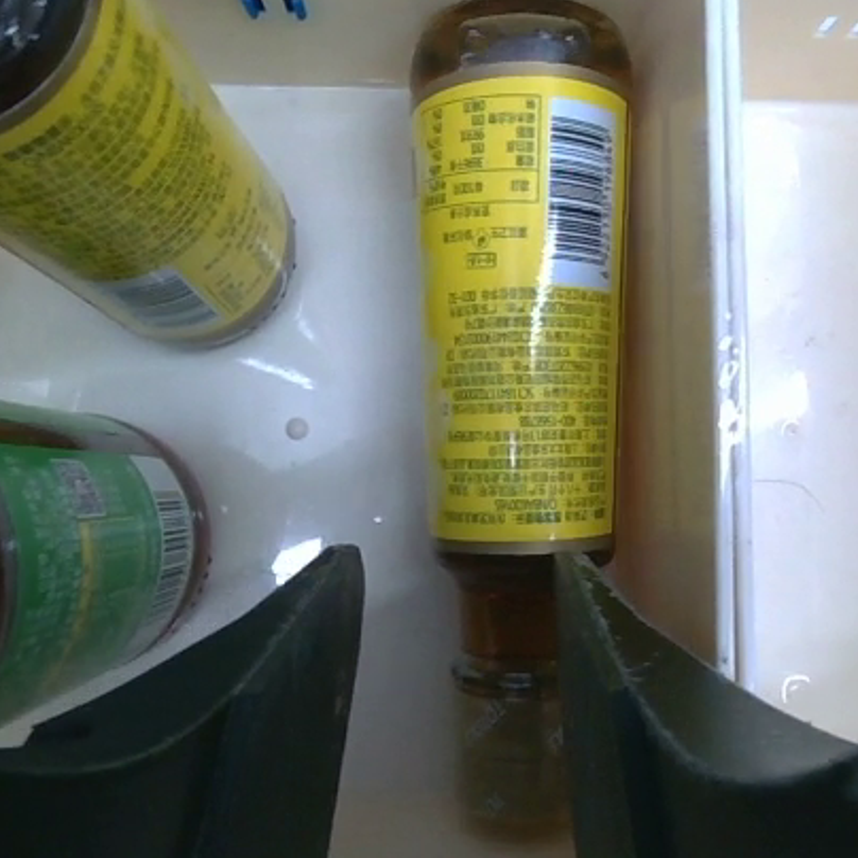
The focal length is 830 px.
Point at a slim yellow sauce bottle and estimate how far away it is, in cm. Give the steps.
Position in the image: (519, 73)
Edge pixels: (427, 414), (616, 414)
Span in the image = 616 − 427 = 189 px
Real span ≈ 3.5 cm
Depth = focal length × real span ÷ span in the image = 830 × 3.5 ÷ 189 = 15.4 cm
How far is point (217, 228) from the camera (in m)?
0.132
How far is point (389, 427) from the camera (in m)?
0.185
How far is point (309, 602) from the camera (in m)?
0.111
